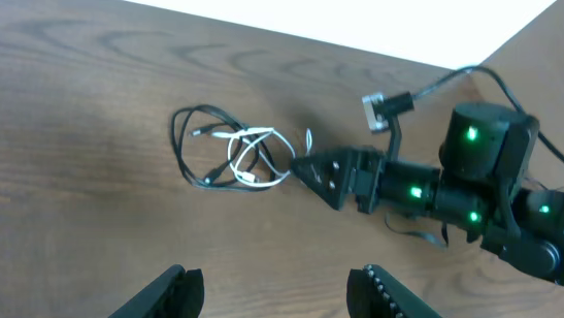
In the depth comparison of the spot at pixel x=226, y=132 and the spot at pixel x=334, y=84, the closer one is the spot at pixel x=226, y=132.
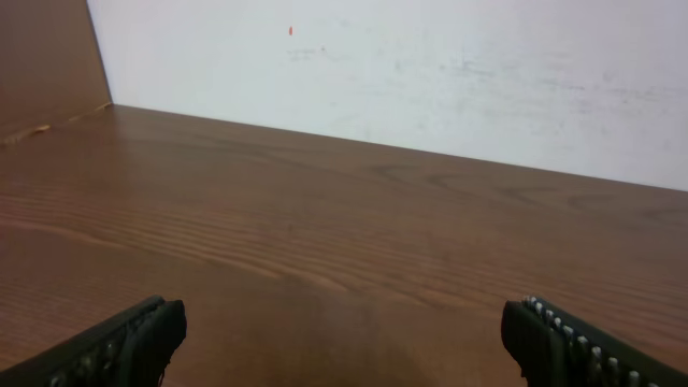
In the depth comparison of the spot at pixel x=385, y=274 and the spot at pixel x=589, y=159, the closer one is the spot at pixel x=385, y=274.
